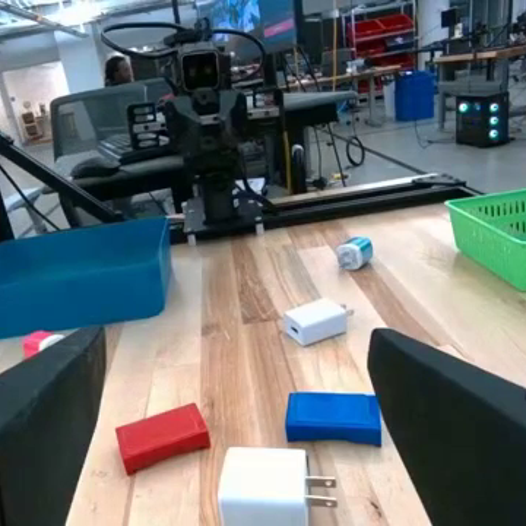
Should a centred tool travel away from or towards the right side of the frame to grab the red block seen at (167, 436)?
Away from.
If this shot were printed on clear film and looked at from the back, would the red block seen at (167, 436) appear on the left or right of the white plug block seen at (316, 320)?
Right.
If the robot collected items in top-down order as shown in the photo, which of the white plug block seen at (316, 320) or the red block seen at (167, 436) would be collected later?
The red block.
